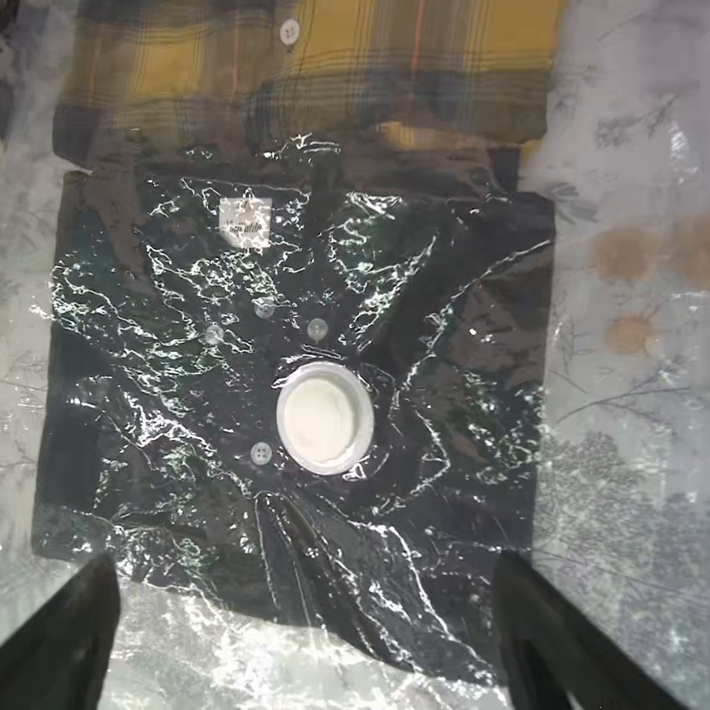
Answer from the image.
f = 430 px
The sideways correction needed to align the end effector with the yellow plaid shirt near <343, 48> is 2 centimetres right.
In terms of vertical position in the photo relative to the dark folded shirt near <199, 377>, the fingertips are further down.
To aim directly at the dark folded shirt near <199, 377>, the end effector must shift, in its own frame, down.
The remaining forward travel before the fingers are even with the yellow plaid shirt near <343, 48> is 21 centimetres.
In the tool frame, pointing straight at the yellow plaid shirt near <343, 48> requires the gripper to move up.
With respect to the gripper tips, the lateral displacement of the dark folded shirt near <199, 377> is 6 centimetres left.
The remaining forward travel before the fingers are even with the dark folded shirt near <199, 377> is 13 centimetres.
